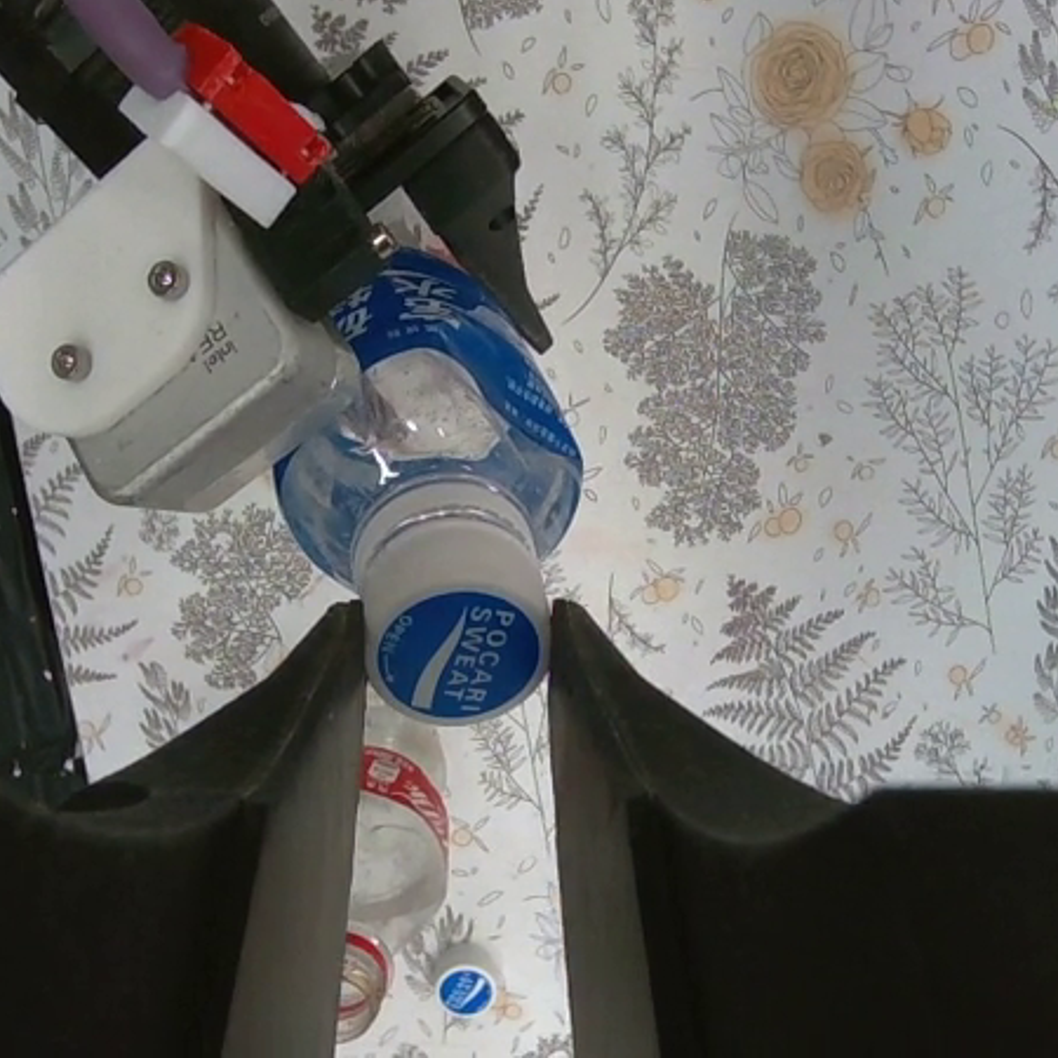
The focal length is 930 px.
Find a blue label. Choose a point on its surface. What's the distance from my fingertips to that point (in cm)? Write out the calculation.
Where the fingertips would meet: at (460, 623), depth ≈ 14.9 cm
Blue label: at (459, 652), depth ≈ 13.6 cm
Ahead = object depth − fingertip depth = 13.6 − 14.9 = -1.3 cm
Right of the fingertips ≈ 0.0 cm
Down from the fingertips ≈ 0.3 cm
Distance = √(ahead² + right² + down²) = √((-1.3)² + 0.0² + 0.3²) = 1.3 cm
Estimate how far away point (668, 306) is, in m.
0.38
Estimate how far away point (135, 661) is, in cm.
40.9
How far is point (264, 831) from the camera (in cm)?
7.3
